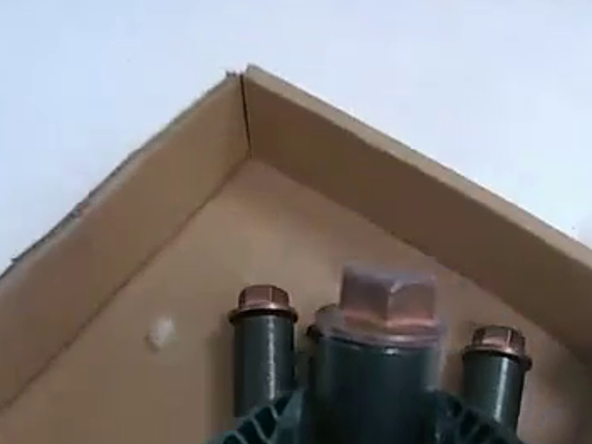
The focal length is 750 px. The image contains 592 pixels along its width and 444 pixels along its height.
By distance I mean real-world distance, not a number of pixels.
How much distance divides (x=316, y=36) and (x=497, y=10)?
0.078 m

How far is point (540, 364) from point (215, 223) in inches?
4.67

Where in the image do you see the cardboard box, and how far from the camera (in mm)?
(386, 198), 244 mm

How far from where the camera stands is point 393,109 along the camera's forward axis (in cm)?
29.6

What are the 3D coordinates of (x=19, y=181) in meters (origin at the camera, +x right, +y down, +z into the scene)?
(-0.100, -0.014, 0.299)

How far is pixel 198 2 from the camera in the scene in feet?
1.137

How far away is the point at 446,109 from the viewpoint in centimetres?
29.3

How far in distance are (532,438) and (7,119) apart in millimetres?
232

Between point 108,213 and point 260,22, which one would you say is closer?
point 108,213

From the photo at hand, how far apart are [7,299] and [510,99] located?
0.626 ft

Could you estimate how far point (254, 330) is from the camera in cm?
22.5

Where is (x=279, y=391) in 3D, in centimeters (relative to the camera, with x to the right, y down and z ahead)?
(-0.5, 4.9, 21.7)

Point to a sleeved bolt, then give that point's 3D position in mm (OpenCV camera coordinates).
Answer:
(371, 367), at (11, 23, 115)

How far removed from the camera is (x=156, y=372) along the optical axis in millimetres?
241

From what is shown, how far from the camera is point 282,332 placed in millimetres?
226

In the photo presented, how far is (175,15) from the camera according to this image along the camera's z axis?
344 mm

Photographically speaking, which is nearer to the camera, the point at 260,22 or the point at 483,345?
the point at 483,345

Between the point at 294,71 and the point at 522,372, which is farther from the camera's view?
the point at 294,71

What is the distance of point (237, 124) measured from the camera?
0.855 feet
